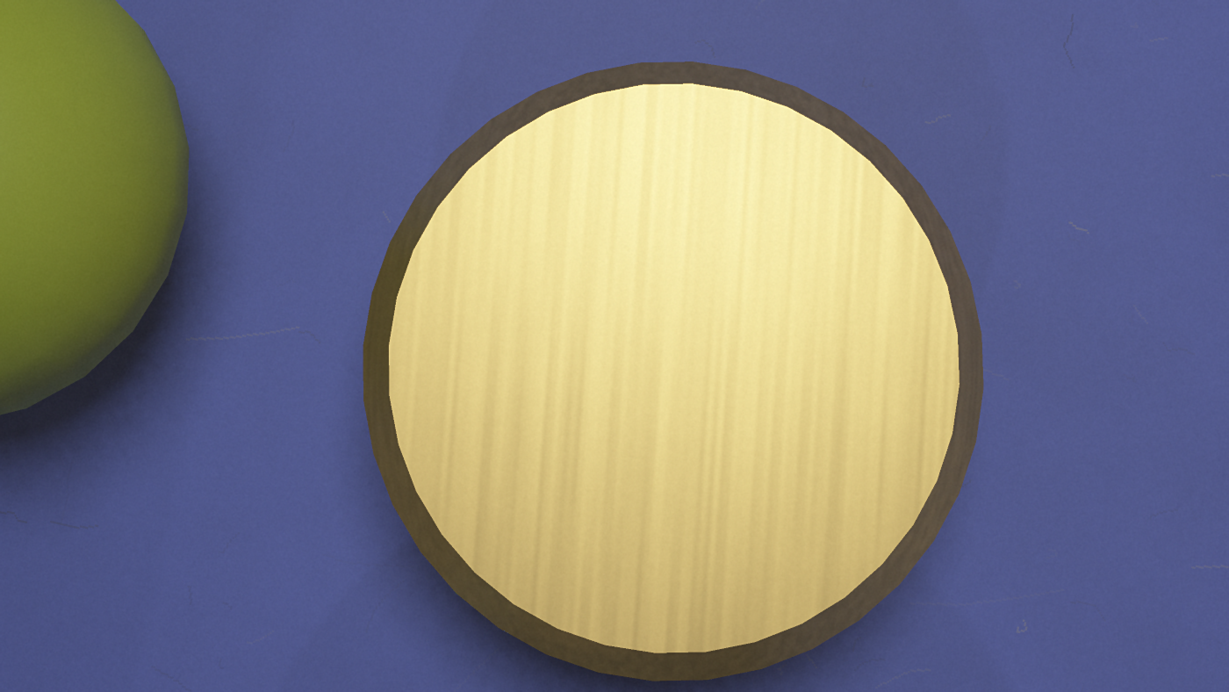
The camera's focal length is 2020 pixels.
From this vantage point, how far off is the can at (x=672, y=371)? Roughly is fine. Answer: 27cm
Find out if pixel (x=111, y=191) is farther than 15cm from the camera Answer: yes
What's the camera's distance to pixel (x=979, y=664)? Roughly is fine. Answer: 30cm
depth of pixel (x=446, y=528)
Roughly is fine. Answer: 27cm
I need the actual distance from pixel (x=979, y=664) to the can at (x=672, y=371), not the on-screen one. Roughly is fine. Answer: 7cm
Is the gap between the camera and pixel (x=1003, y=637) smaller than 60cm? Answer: yes
